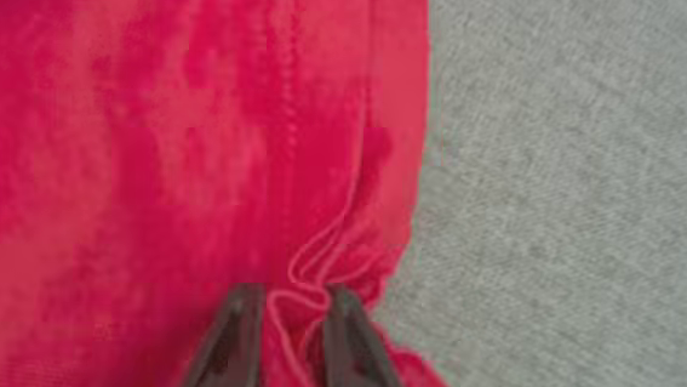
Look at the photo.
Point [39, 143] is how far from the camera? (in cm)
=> about 9.5 centimeters
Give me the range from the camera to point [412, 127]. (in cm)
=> about 11.4 centimeters
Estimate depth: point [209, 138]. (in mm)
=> about 102 millimeters
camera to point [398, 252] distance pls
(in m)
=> about 0.106 meters
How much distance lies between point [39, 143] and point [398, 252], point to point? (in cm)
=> about 6.3 centimeters
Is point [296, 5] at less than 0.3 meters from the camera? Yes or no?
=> yes
